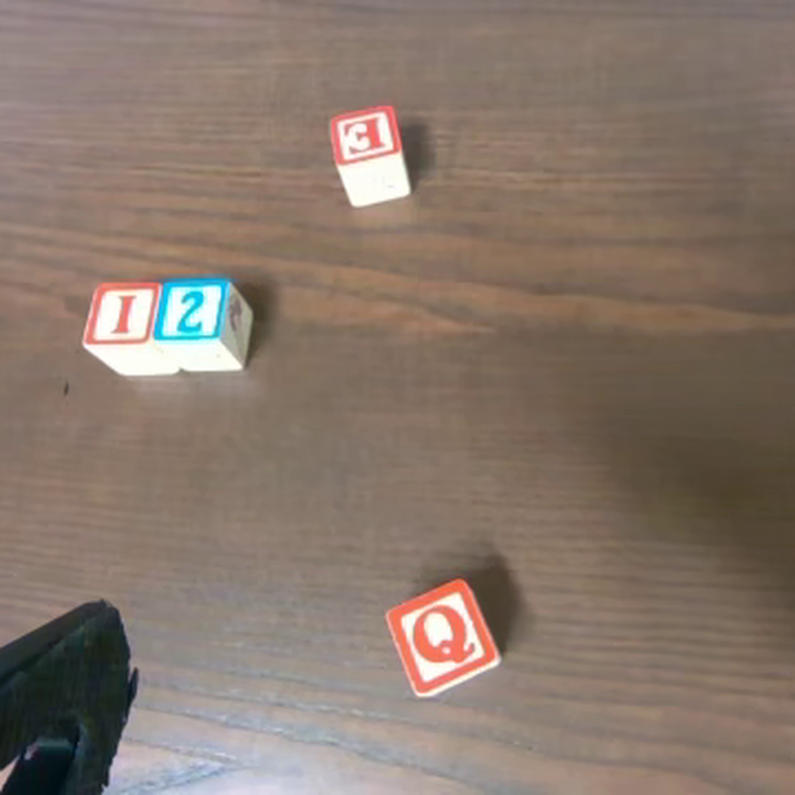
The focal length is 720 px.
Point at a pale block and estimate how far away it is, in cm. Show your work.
Location: (122, 343)
Edge pixels: (131, 283), (131, 374)
Size in the image = 374 - 283 = 91 px
Actual size ≈ 3.9 cm
Depth = focal length × actual size / size in the image = 720 × 3.9 / 91 = 30.9 cm
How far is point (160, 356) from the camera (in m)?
0.306
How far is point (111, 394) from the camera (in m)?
0.322
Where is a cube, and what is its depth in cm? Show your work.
Location: (367, 142)
Edge pixels: (360, 110), (378, 201)
Size in the image = √((378 - 360)² + (201 - 110)²) = 93 px
Actual size ≈ 4.1 cm
Depth = focal length × actual size / size in the image = 720 × 4.1 / 93 = 31.7 cm
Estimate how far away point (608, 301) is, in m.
0.317
